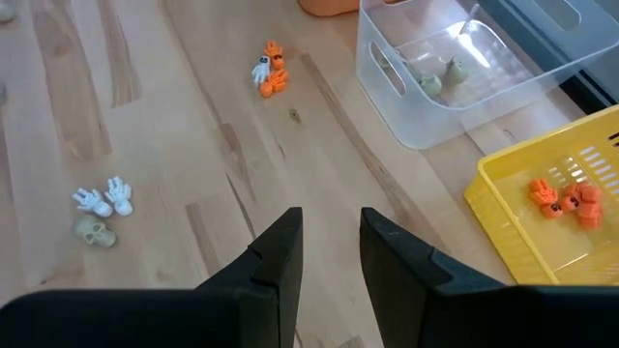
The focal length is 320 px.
Question: Calculate the gripper-frame translation, excluding approach, that aligns the gripper with the yellow bin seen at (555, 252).
Answer: 199 millimeters right, 99 millimeters down

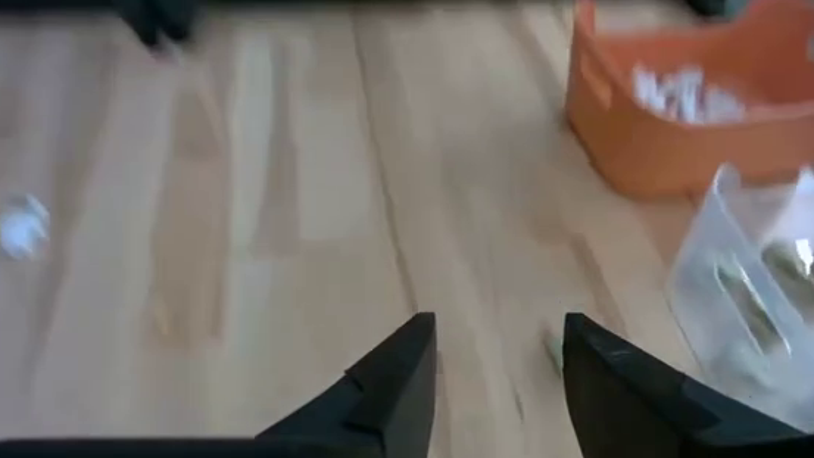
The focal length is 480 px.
Question: Calculate the gripper-frame translation, excluding approach, that aligns the gripper with the orange bin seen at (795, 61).
Answer: 250 millimeters right, 72 millimeters up

